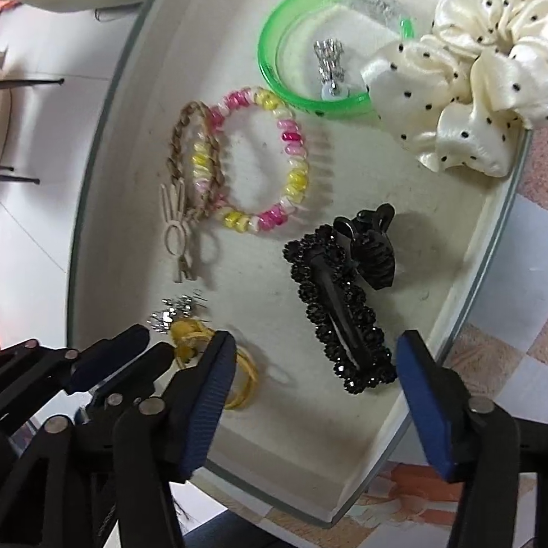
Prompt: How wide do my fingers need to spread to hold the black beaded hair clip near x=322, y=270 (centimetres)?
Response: 2.6 centimetres

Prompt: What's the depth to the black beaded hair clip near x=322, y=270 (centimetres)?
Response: 15.5 centimetres

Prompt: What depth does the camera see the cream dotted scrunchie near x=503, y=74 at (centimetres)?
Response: 8.8 centimetres

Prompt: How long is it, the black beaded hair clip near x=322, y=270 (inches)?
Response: 3.1 inches

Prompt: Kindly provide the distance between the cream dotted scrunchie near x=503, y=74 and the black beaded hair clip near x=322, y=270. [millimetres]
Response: 109 millimetres

